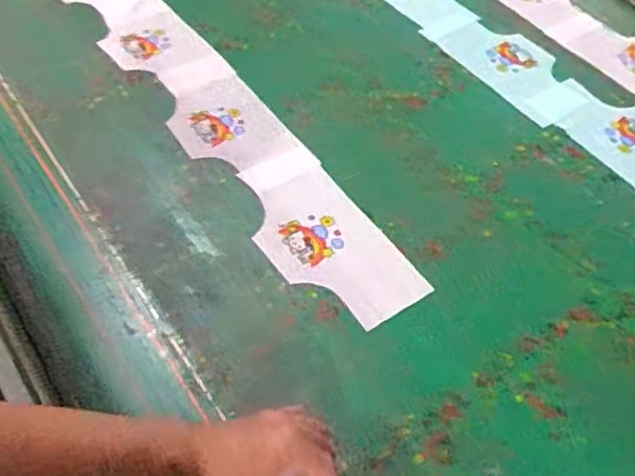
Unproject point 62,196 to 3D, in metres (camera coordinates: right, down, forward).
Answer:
(-0.362, -0.059, 0.928)

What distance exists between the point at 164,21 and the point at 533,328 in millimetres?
818

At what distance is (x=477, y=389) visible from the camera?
0.742 m

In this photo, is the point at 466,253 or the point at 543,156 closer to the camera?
the point at 466,253

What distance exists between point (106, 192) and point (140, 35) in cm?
35.2

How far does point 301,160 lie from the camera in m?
0.953

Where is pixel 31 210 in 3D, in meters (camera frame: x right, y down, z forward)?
(-0.409, -0.039, 0.935)

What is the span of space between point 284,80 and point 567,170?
473mm

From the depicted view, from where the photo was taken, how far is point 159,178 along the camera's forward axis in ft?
3.046

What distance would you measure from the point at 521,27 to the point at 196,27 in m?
0.592

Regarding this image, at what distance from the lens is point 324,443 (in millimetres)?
578

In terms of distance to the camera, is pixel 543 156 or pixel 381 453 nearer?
pixel 381 453

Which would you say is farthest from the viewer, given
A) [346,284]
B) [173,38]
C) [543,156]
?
[173,38]

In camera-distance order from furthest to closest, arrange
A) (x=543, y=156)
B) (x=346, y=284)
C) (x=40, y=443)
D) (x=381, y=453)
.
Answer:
(x=543, y=156) → (x=346, y=284) → (x=381, y=453) → (x=40, y=443)

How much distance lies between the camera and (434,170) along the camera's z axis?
960 millimetres

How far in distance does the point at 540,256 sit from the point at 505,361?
0.176 m

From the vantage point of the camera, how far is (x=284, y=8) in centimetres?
120.6

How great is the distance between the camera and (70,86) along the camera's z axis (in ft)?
3.466

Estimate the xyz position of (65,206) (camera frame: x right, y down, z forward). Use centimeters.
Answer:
(-35.3, -4.4, 91.4)

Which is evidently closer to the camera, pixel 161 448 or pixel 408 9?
pixel 161 448

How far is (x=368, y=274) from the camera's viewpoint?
33.06 inches

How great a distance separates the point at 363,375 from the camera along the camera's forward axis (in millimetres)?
751

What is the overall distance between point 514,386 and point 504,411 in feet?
0.109
